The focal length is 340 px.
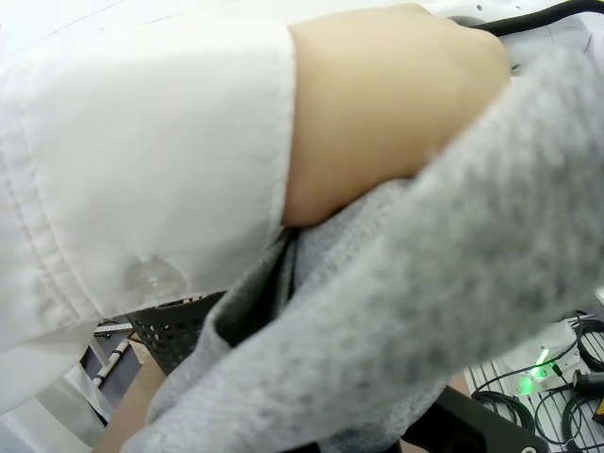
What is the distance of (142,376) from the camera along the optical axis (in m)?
0.538

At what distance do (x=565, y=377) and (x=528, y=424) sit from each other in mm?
165

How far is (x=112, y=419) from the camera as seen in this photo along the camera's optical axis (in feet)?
1.458

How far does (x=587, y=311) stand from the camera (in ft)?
2.359

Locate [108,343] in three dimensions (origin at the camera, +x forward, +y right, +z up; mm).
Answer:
(1865, -1236, -720)

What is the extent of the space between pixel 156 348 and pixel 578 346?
3.027 ft

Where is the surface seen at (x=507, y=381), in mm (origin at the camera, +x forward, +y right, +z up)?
(595, 450, -329)

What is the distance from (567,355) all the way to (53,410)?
39.33 inches

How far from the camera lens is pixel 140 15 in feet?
4.469

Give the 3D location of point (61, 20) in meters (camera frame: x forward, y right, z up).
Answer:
(1.322, -1.367, 1.204)

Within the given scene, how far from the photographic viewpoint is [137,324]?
0.438 metres

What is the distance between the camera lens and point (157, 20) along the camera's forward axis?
1381 millimetres

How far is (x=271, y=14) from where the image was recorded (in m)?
1.371

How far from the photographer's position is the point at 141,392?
0.502 metres

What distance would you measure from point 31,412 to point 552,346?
95.8 centimetres

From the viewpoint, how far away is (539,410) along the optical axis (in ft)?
1.687
